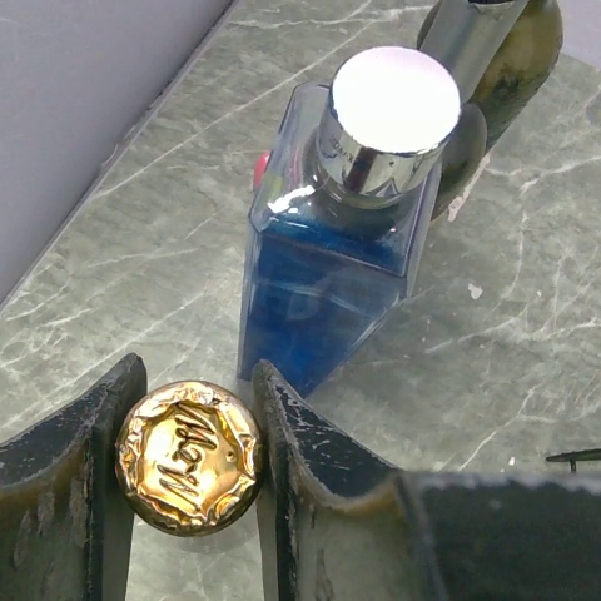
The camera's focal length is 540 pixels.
What's the distance to the bottle at (344,188) from the camera position? A rough figure will do. 15cm.
Wider than 5cm? I mean the round silver cap. No.
I'm about to grab the gold foil. How wide is it? A rough figure will do. 2cm.
Distance of the round silver cap from the lens? A rough figure will do. 13cm.
